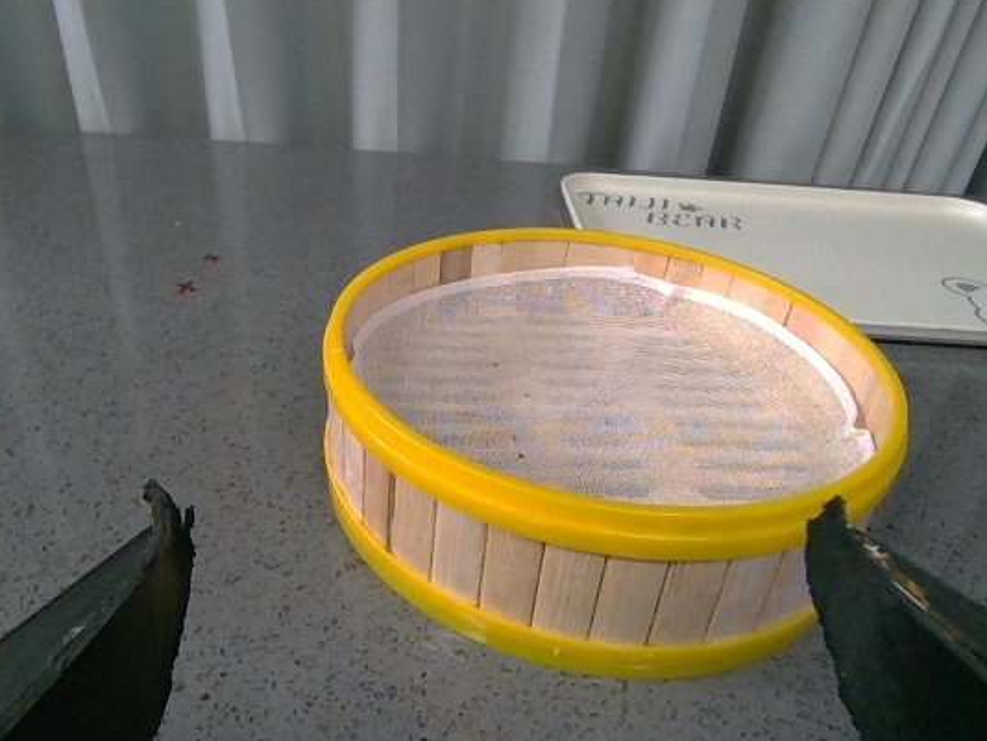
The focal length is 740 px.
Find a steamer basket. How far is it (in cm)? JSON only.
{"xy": [557, 577], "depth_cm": 21.6}
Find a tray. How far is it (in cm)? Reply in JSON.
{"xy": [921, 268], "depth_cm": 55.4}
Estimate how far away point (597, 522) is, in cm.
20.2
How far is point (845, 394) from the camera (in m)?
0.297
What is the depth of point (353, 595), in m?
0.257
